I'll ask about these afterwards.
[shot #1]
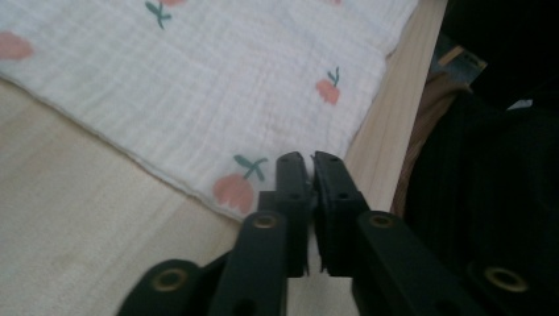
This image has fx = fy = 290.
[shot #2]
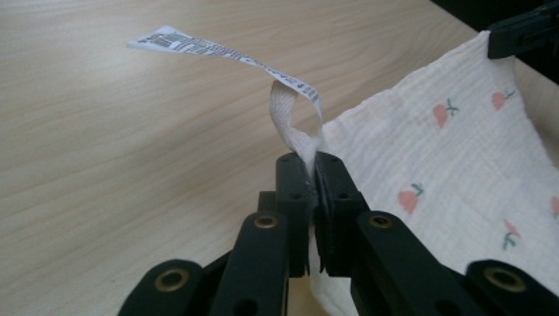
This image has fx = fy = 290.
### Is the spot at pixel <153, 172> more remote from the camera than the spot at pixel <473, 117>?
no

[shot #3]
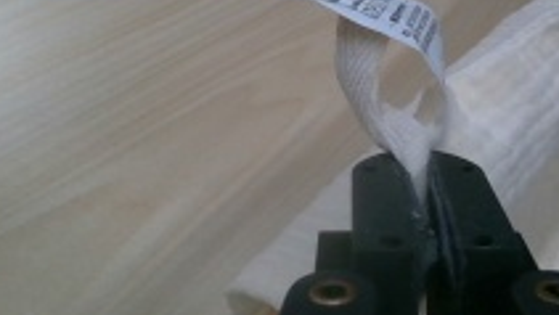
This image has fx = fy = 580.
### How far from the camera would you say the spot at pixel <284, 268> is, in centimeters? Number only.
19.0

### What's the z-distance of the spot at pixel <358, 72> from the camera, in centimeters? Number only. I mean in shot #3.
12.8

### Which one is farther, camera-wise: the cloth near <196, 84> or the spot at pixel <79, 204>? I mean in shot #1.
cloth near <196, 84>

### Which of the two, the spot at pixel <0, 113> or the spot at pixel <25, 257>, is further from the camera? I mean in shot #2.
spot at pixel <0, 113>

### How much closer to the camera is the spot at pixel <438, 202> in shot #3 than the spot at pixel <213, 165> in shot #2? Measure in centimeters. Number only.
7.1

